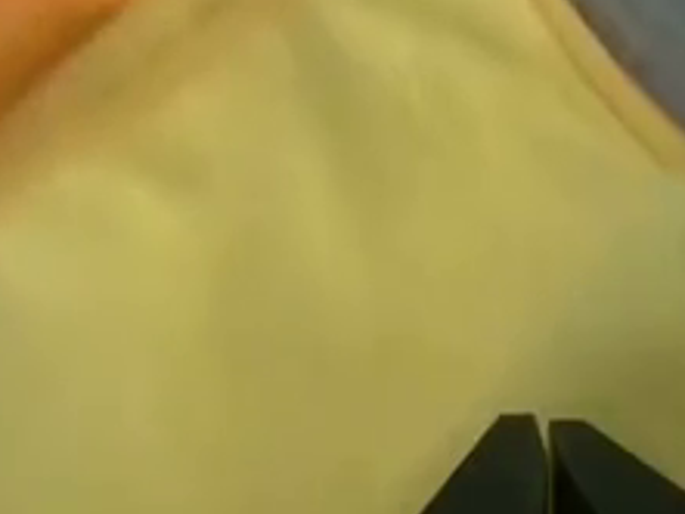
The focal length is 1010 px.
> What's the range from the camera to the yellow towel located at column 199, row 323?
17.5 cm
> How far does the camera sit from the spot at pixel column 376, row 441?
16.6 cm
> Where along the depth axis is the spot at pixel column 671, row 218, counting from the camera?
16.3 cm
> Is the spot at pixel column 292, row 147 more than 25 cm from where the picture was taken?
no
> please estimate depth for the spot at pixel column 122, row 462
17.0 cm
